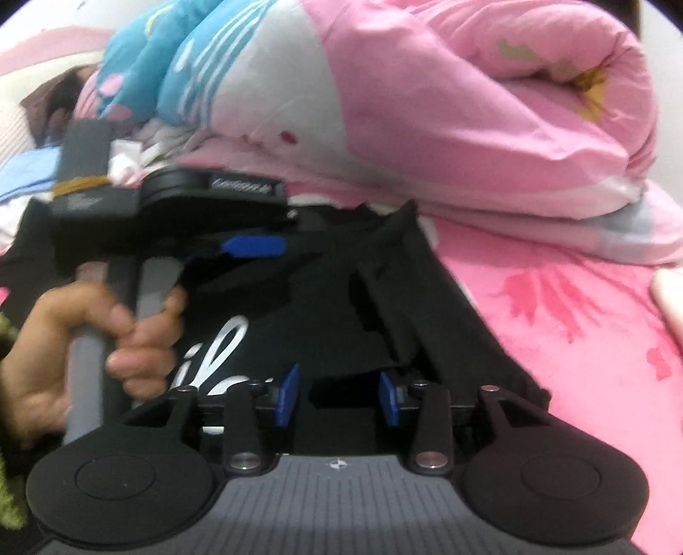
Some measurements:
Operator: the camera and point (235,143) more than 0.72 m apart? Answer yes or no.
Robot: no
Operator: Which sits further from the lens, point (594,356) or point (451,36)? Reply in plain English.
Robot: Given point (451,36) and point (594,356), the farther one from the lens is point (451,36).
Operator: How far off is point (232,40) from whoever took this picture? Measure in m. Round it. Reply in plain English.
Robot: The estimated depth of point (232,40) from the camera is 0.25 m.
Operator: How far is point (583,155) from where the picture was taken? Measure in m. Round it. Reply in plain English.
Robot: The camera sees point (583,155) at a depth of 0.20 m.
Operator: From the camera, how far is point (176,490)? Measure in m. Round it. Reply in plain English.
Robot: Point (176,490) appears at a camera distance of 0.04 m.
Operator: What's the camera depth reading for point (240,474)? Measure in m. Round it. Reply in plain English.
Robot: Point (240,474) has a depth from the camera of 0.05 m.
